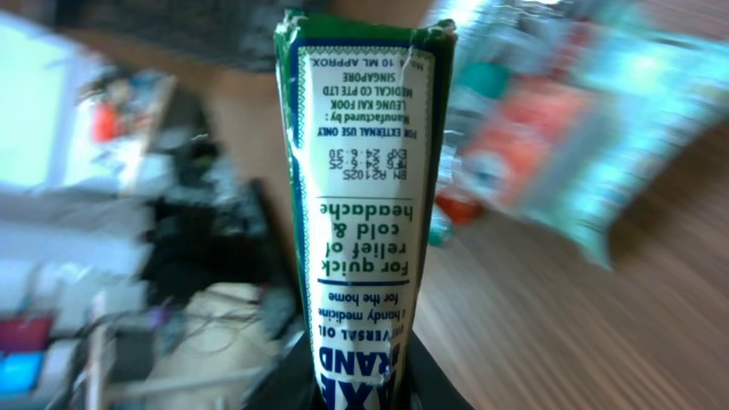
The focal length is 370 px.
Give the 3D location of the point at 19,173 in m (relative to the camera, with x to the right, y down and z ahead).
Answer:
(-2.022, -0.181, 2.170)

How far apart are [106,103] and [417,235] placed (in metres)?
2.487

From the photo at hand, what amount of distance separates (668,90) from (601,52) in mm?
42

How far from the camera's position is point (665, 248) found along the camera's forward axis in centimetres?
19.0

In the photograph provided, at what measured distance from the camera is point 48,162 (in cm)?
219.0

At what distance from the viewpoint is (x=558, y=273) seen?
8.95 inches

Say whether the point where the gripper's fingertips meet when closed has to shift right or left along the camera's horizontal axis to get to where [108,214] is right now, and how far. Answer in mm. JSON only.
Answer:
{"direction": "left", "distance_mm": 239}

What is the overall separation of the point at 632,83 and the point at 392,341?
0.634 feet

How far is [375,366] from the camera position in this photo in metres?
0.063

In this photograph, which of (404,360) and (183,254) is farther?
(183,254)

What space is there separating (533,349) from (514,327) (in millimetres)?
17

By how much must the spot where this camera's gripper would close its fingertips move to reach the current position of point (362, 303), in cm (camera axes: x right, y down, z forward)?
(0.1, -1.8, -3.3)

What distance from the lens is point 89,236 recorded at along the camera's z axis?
32.8 cm

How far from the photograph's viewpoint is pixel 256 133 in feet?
1.954

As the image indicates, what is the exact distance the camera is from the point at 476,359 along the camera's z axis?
258 mm

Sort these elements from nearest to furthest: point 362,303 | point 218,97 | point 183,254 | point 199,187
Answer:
point 362,303 → point 183,254 → point 218,97 → point 199,187

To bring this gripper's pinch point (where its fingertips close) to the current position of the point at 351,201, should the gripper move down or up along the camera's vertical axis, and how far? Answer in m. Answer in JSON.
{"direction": "up", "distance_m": 0.035}

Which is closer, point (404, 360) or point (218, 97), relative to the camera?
point (404, 360)

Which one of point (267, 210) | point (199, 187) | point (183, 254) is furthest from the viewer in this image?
point (199, 187)

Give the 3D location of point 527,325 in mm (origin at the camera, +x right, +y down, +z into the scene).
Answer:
(107, 78, 236)

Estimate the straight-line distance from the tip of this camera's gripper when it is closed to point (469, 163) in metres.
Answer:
0.159

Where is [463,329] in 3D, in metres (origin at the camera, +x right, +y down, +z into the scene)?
(0.075, 0.092, 0.270)

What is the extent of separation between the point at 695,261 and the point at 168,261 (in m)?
0.401

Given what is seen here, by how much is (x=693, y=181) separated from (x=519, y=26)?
0.143m

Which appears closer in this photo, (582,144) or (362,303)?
(362,303)

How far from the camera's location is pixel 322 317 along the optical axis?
0.205ft

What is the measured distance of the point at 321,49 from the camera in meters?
0.057
